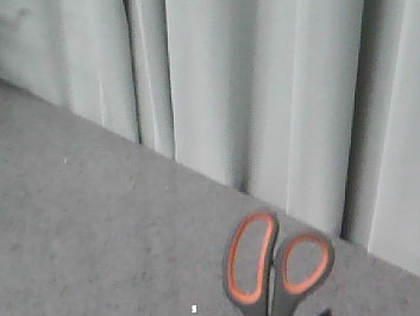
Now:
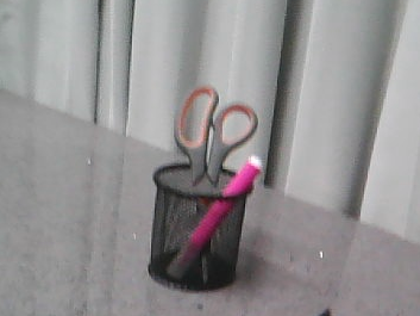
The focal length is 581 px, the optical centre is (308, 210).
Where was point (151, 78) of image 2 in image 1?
[195, 100]
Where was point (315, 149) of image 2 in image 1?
[406, 208]
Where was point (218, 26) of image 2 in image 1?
[273, 37]
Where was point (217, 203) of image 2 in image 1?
out of view
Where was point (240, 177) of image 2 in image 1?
out of view
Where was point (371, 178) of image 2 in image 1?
out of view
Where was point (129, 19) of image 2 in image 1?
[162, 25]
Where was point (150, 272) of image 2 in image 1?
out of view
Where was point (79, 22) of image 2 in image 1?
[104, 25]
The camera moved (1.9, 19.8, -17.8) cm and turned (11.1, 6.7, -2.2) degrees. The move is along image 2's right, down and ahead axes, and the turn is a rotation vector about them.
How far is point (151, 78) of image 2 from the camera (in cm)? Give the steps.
In image 1: (195, 100)
Lens distortion: small
Corrected for the turn = (195, 100) rotated by (-11.1, -6.7, 2.2) degrees = (127, 207)
Disparity in y = 207 - 78 = 129 px
Pixels from centre = 207 - 210 = -3 px
Depth = (focal length * move down - pixels from centre * move ahead) / disparity = (581 * 19.8 - (-3) * (-17.8)) / 129 = (11503.8 - 53.4) / 129 = 11450.4 / 129 = 88.8 cm
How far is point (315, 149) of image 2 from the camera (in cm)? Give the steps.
In image 1: (406, 208)
Lens distortion: small
Corrected for the turn = (406, 208) rotated by (-11.1, -6.7, 2.2) degrees = (336, 324)
Disparity in y = 324 - 149 = 175 px
Pixels from centre = 324 - 210 = 114 px
Depth = (focal length * move down - pixels from centre * move ahead) / disparity = (581 * 19.8 - 114 * (-17.8)) / 175 = (11503.8 - (-2029.2)) / 175 = 13533 / 175 = 77.3 cm
